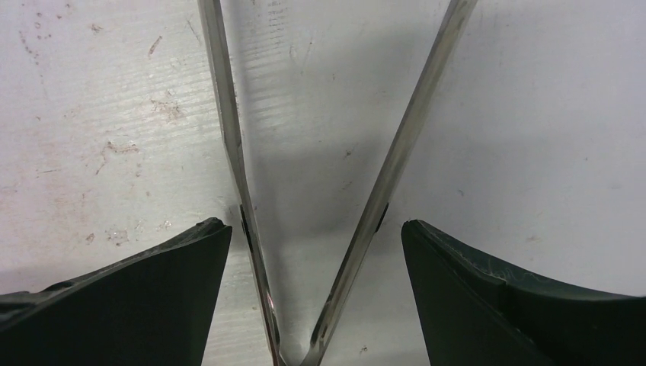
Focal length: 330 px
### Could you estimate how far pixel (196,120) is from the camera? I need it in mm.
Somewhere near 146 millimeters.

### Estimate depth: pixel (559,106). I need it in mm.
149 millimeters from the camera.

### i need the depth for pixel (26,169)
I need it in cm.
15.0 centimeters, roughly.

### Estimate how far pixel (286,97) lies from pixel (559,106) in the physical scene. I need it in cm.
Just about 12.3 centimeters.

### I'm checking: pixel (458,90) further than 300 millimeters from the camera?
no

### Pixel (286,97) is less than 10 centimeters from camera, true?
no

